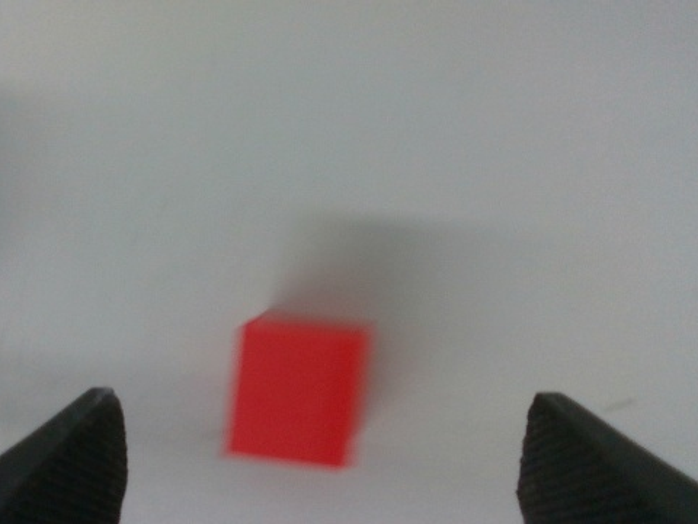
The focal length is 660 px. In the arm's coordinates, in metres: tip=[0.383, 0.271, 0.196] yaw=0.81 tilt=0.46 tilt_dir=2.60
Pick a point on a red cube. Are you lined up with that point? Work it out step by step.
Red cube: pixel (304, 355)
Where the gripper would land: (342, 388)
Error right in the picture ~ -0.012 m
Error up in the picture ~ 0.012 m
Picture right, in the arm's axes = (cos(yaw), sin(yaw)) = (cos(0.81), sin(0.81)) = (0.689, 0.724)
Picture up, in the arm's axes = (-sin(yaw), cos(yaw)) = (-0.724, 0.689)
Move = error right * picture right + error up * picture up = -0.012 * (0.689, 0.724) + 0.012 * (-0.724, 0.689) = (-0.017, 0.000) m
Goal = tip + move = (0.383, 0.271) + (-0.017, 0.000) = (0.366, 0.271) m
Length of the move = sqrt((-0.017)**2 + 0.000**2) = 0.017 m
Lined up (within 0.02 m)? 0.017 < 0.02, so yes
